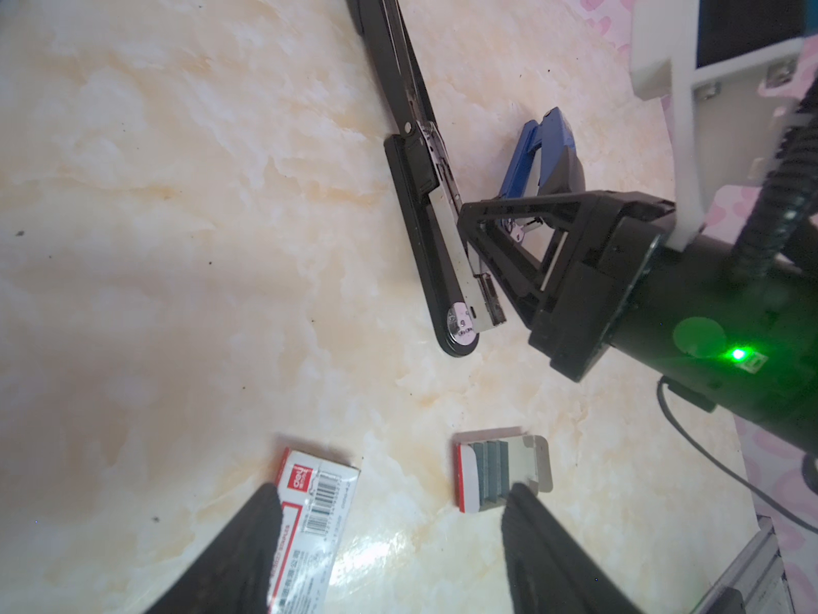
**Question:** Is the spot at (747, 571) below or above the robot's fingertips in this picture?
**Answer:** In the picture, the spot at (747, 571) is below the robot's fingertips.

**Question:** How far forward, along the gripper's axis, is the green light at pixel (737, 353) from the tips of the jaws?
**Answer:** The axial distance from the jaws to the green light at pixel (737, 353) is 3.9 centimetres.

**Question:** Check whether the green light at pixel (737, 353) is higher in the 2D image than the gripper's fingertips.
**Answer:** Yes.

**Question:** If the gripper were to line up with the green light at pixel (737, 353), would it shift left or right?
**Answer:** Measured against the claw, the green light at pixel (737, 353) lies right.

